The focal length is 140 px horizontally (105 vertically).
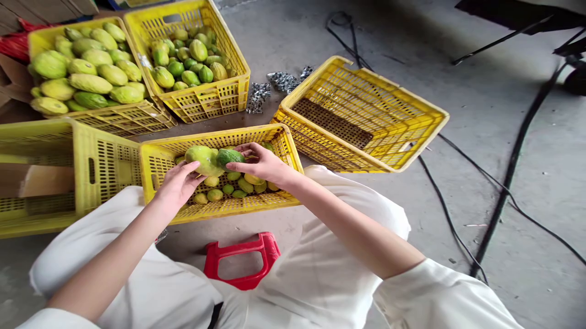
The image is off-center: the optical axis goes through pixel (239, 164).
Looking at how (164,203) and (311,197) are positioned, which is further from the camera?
(164,203)

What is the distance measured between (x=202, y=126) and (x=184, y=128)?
97mm

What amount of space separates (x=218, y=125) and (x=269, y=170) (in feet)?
2.018

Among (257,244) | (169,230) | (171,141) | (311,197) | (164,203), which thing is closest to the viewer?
(311,197)

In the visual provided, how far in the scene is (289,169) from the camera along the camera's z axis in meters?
0.213

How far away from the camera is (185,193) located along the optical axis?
273 mm

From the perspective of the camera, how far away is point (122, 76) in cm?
44.5

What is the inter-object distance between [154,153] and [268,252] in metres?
0.640

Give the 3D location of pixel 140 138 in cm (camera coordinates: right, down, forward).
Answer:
(-52.3, -18.6, 75.2)

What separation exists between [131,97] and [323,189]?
0.627m

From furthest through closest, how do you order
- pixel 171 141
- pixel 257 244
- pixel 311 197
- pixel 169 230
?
1. pixel 169 230
2. pixel 257 244
3. pixel 171 141
4. pixel 311 197

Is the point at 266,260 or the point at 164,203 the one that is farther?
the point at 266,260

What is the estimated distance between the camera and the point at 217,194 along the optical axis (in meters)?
0.607

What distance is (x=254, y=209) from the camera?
0.426 metres

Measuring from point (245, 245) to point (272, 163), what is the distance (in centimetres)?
55.8

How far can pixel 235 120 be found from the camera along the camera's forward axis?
2.414ft

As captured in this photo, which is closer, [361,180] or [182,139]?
[182,139]

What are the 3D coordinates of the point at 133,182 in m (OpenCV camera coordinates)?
(-0.468, 0.100, 0.628)

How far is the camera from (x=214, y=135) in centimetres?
46.4

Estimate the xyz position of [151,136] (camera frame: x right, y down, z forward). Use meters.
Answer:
(-0.462, -0.199, 0.743)

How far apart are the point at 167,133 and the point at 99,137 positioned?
0.279 m

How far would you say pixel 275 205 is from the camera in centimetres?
43.7

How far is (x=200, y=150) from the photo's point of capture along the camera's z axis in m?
0.270
